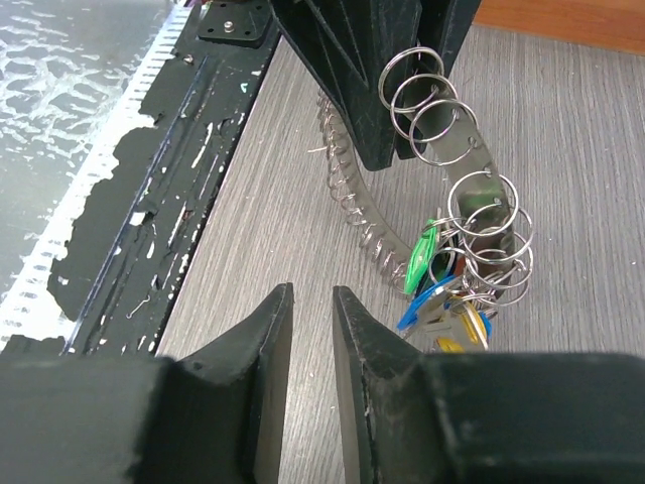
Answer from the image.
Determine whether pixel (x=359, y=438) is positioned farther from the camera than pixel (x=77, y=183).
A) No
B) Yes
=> A
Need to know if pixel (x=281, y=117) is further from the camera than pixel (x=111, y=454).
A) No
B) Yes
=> B
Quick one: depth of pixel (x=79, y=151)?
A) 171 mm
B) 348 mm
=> B
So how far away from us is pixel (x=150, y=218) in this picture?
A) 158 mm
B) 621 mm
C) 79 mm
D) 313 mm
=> D
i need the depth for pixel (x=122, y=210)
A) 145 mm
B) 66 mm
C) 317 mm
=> C
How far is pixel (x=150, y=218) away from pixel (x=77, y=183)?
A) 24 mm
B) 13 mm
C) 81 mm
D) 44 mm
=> C
